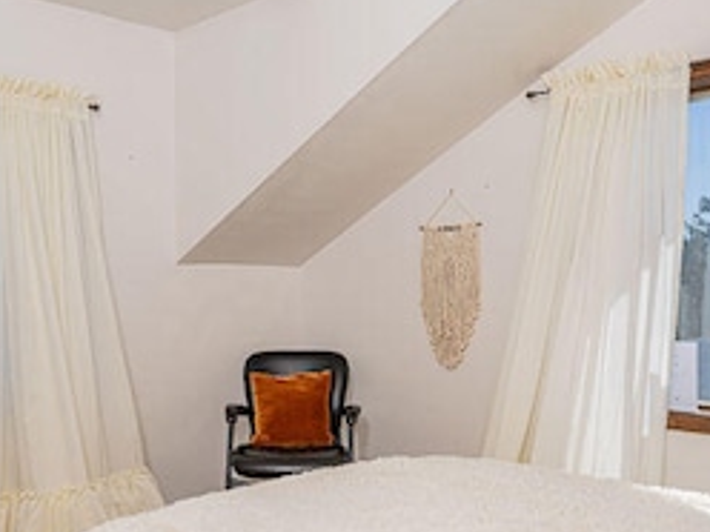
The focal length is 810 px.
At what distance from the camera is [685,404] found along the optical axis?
3209 millimetres

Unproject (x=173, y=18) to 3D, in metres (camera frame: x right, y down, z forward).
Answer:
(-0.87, -1.16, 3.82)

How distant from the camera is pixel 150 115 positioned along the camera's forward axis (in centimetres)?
394

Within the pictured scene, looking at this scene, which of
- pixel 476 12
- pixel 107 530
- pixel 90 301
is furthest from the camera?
pixel 90 301

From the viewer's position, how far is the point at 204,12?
376cm

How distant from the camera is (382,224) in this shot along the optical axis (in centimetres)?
410

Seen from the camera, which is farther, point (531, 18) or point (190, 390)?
point (190, 390)

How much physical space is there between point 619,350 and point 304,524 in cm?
168

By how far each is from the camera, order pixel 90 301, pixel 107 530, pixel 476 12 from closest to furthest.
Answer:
pixel 107 530, pixel 476 12, pixel 90 301

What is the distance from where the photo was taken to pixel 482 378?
3700 millimetres

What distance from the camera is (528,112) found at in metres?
3.58

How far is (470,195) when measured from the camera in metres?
3.75

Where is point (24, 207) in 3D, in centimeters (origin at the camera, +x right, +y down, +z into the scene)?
(-138, -24, 331)

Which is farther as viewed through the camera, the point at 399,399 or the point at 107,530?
the point at 399,399

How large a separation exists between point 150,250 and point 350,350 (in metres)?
1.15

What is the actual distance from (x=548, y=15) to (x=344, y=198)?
4.23 feet

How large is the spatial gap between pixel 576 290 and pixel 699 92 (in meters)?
0.88

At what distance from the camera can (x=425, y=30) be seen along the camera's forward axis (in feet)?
9.81

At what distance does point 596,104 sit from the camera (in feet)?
10.8

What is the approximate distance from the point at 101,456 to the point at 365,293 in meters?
1.53

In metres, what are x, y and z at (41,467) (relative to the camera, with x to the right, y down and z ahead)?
(-1.30, 0.83, 3.23)

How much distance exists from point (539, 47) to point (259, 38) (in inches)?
47.7

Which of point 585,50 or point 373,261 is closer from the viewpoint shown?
point 585,50
